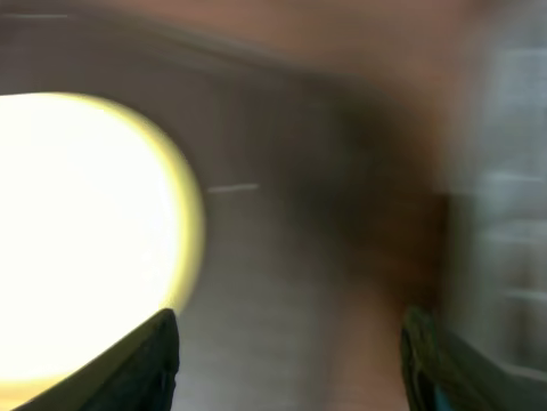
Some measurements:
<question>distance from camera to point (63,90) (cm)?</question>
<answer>25.8 centimeters</answer>
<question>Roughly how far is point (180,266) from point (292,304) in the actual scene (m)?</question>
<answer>0.079 meters</answer>
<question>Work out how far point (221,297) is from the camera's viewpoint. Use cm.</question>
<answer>24.6 centimeters</answer>
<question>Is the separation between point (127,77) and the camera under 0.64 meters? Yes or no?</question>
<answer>yes</answer>
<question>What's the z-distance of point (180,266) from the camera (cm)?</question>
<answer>24.6 centimeters</answer>
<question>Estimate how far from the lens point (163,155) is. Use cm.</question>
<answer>26.0 centimeters</answer>
